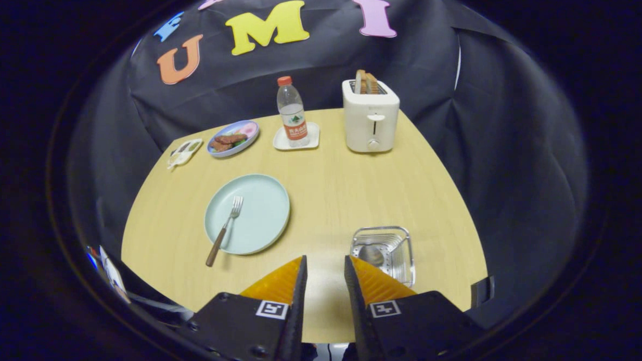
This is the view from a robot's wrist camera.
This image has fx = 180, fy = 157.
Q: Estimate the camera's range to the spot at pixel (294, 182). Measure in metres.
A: 0.411 m
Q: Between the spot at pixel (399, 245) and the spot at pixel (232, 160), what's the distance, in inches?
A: 20.5 in
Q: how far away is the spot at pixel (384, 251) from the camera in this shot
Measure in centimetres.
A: 26.4 cm
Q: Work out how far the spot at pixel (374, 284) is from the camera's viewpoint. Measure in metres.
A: 0.089 m
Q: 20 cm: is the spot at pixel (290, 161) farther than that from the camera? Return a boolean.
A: true
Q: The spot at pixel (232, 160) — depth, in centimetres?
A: 50.2 cm
